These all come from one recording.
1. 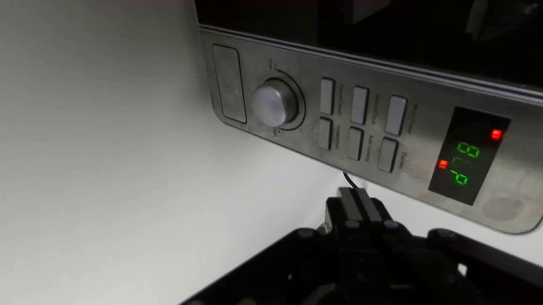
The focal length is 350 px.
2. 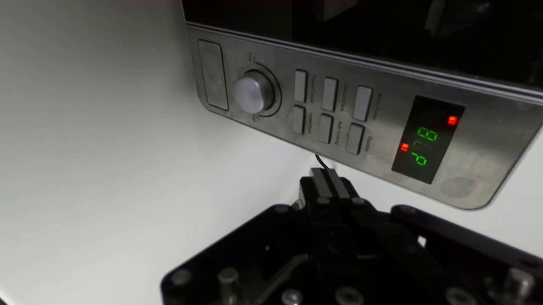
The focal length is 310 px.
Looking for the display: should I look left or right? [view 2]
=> Right
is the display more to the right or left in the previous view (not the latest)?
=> Right
